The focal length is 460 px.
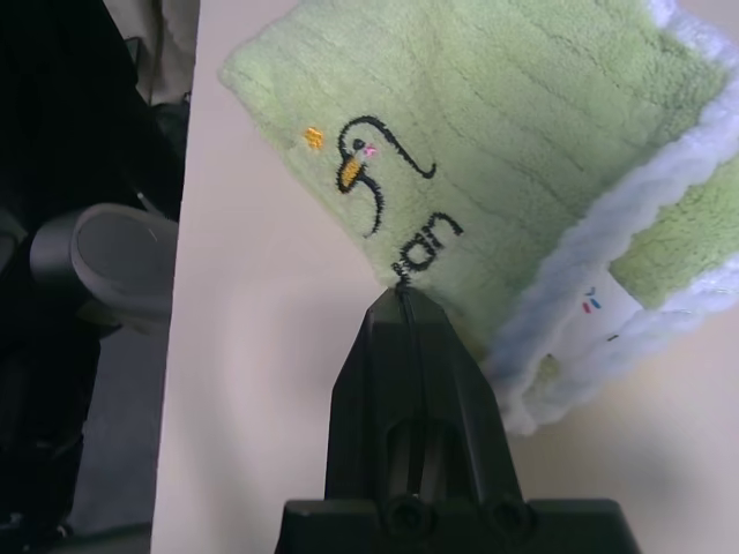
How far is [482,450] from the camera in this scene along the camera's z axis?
7.3 centimetres

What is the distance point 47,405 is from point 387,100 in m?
0.332

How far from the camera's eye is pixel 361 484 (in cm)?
7.2

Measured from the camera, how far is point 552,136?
5.31 inches

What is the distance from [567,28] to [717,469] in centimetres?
13.7

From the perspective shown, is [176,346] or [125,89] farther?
[125,89]

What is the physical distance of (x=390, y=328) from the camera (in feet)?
0.330

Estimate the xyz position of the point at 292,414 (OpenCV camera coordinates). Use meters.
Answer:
(-0.023, 0.046, 0.149)

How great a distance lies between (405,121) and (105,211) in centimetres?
34.0

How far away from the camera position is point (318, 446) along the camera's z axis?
143mm

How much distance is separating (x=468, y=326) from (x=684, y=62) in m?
0.099

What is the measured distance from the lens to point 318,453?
0.142 metres

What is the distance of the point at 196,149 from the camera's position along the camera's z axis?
0.212 metres

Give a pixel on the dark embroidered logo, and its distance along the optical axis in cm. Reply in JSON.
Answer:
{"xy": [388, 192], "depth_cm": 14.1}

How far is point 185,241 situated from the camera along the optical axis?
0.627 feet

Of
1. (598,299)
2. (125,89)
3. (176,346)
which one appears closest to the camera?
(598,299)

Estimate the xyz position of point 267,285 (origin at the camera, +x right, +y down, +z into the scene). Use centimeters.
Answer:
(-3.6, 0.4, 17.3)

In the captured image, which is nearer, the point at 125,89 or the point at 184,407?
the point at 184,407

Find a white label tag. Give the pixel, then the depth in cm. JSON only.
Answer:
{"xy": [601, 312], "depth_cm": 11.8}
